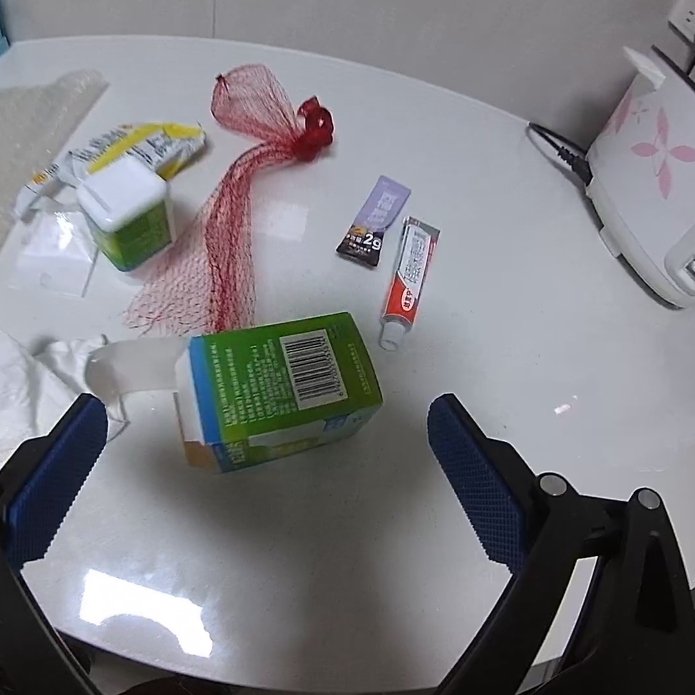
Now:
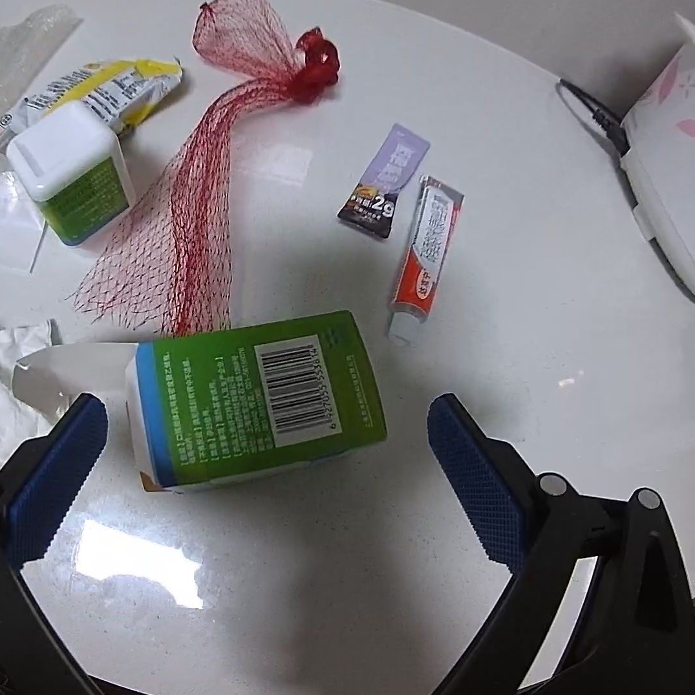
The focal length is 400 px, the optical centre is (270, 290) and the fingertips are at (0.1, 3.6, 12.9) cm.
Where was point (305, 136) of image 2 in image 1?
[307, 189]
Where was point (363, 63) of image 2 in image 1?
[353, 126]
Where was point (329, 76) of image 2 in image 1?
[325, 138]
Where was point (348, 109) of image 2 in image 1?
[342, 166]
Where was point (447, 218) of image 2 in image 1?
[425, 249]
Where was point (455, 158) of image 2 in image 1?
[433, 201]
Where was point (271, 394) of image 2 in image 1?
[293, 371]
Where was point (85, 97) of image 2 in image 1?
[124, 153]
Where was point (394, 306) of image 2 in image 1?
[384, 318]
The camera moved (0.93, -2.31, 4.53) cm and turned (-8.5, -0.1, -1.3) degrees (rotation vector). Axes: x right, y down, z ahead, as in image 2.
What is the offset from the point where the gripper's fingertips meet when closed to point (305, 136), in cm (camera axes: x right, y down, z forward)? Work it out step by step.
Same point in image 1: (307, 189)
Lens distortion: too large to triangulate
Estimated depth ~ 22.7 cm
Right of the camera ~ 2.1 cm
Down from the camera ~ -9.2 cm
From the fingertips = (right, down, depth) - fingertips = (2.1, -9.2, 22.7) - (0.1, 3.6, 12.9) = (2.0, -12.8, 9.8) cm
Between the fingers? no
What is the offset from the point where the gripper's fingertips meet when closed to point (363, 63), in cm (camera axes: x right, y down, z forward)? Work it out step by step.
Same point in image 1: (353, 126)
Lens distortion: too large to triangulate
Estimated depth ~ 26.5 cm
Right of the camera ~ 7.1 cm
Down from the camera ~ -17.4 cm
From the fingertips = (right, down, depth) - fingertips = (7.1, -17.4, 26.5) - (0.1, 3.6, 12.9) = (7.0, -21.0, 13.6) cm
Between the fingers? no
